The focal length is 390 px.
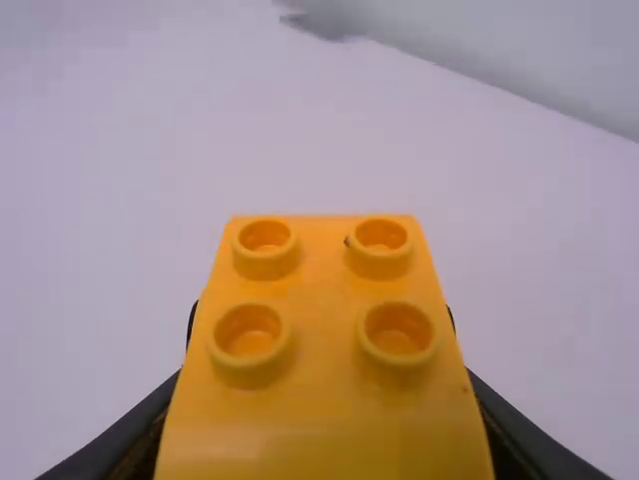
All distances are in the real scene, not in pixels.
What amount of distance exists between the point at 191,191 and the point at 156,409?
0.19 m

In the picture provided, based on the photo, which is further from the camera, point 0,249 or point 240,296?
point 0,249

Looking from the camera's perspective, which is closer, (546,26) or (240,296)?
(240,296)

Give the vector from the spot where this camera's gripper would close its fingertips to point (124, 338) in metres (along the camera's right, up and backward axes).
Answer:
(-0.090, -0.008, -0.082)

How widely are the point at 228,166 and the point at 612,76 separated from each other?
1.029 feet

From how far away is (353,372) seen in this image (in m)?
0.06

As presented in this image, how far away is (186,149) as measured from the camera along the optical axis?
0.847ft

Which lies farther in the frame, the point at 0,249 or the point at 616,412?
the point at 0,249

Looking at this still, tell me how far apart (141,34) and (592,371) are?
41.6cm

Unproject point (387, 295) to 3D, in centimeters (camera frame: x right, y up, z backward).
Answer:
(1.3, -0.9, -7.3)

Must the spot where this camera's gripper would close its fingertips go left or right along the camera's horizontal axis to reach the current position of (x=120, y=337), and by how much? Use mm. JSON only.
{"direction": "left", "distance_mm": 92}

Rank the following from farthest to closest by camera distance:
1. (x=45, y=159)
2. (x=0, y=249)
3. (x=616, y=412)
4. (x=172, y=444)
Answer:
(x=45, y=159) > (x=0, y=249) > (x=616, y=412) > (x=172, y=444)

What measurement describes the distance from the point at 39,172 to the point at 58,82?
0.10 m

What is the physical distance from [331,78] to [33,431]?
302 millimetres

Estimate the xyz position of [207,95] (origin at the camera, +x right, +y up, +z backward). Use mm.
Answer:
(-87, 114, -298)

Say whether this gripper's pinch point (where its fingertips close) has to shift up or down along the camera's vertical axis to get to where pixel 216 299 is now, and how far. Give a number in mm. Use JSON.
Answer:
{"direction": "up", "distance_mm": 25}

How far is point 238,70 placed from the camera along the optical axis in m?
0.33

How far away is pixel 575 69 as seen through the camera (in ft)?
1.06

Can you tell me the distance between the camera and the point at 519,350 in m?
0.19

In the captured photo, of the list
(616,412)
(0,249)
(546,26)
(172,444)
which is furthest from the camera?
(546,26)

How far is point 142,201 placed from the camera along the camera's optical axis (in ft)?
0.75

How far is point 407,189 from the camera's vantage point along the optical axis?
0.25m

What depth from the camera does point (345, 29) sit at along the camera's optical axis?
0.41 meters

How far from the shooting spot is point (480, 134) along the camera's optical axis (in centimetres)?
29.8

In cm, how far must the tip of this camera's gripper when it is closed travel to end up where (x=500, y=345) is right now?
13.0

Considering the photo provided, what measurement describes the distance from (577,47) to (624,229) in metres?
0.16

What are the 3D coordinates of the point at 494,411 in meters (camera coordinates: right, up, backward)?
(0.028, -0.027, -0.063)
